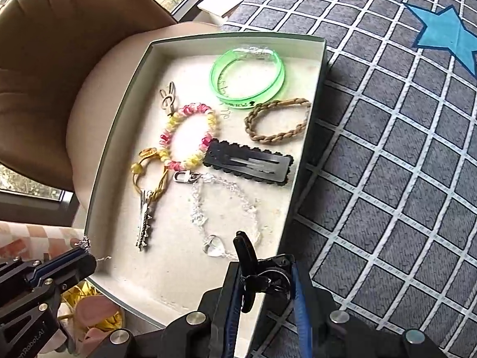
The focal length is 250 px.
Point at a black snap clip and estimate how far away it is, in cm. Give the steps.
Pixel: (249, 163)
Endpoints: (244, 177), (251, 147)
Size in the image = √((251 - 244)² + (177 - 147)²) = 31 px
Physical size ≈ 2.7 cm
Distance from the camera = focal length · physical size / size in the image = 250 · 2.7 / 31 = 21.8 cm
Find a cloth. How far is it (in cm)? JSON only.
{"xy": [437, 171], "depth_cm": 18.9}
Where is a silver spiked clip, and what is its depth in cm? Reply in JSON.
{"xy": [144, 225], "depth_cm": 24.1}
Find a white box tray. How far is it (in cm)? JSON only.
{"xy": [106, 188], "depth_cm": 24.9}
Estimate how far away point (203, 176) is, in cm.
23.4
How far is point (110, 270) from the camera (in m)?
0.256
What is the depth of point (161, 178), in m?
0.236
